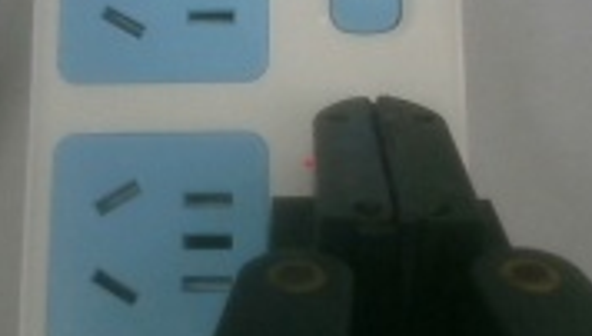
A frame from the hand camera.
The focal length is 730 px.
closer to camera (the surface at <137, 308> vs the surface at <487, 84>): the surface at <137, 308>
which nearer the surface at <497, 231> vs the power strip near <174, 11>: the surface at <497, 231>
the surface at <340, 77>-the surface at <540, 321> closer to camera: the surface at <540, 321>
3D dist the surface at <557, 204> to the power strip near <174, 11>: 8 centimeters
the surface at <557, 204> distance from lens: 14 centimeters
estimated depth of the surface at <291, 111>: 11 centimeters
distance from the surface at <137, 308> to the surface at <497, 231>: 6 centimeters
